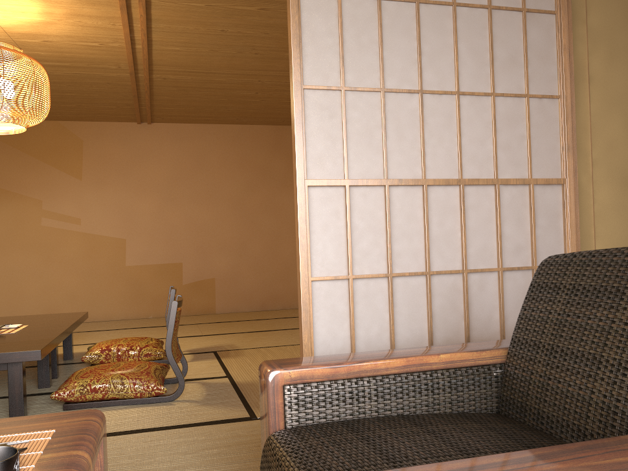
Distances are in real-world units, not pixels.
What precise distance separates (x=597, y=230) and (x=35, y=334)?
301cm

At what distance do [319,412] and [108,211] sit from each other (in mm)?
6490

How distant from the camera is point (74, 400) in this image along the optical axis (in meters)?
2.96

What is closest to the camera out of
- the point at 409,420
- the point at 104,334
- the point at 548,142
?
the point at 409,420

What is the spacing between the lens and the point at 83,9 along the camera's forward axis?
397cm

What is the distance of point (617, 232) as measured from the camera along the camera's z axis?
211 centimetres

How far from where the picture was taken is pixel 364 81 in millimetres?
2831

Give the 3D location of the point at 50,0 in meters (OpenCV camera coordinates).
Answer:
(-1.73, -1.55, 3.81)

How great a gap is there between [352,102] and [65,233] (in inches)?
210

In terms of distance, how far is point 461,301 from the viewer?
2.63 meters

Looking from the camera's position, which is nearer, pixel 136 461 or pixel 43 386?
pixel 136 461

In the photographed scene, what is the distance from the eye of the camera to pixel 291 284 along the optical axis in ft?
25.6

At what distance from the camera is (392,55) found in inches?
127

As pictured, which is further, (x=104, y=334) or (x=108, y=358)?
(x=104, y=334)

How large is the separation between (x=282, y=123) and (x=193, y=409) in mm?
5388

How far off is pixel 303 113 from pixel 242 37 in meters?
3.11

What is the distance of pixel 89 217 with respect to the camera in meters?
7.15

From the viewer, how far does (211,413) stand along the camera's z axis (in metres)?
2.81

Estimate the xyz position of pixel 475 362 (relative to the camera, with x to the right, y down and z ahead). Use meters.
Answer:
(0.40, 0.32, 1.42)

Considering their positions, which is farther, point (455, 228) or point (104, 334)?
point (104, 334)

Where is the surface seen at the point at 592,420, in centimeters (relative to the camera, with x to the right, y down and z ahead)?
(53, 36, 110)

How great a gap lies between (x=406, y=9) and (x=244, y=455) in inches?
99.7

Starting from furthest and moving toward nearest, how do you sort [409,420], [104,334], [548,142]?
[104,334] > [548,142] > [409,420]
